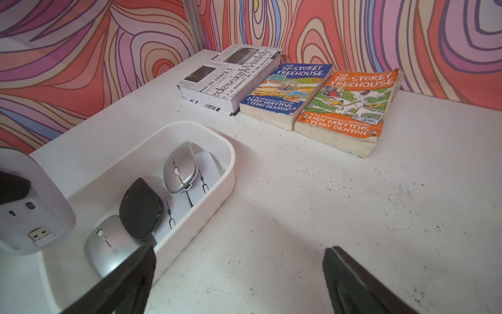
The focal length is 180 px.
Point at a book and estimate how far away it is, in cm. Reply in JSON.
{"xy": [342, 119], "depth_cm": 31.0}
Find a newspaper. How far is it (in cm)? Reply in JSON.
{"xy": [227, 73], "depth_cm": 45.4}
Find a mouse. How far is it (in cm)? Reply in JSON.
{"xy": [110, 244], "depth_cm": 24.0}
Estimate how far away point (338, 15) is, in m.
0.409
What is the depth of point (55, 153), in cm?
42.3
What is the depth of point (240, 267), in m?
0.220
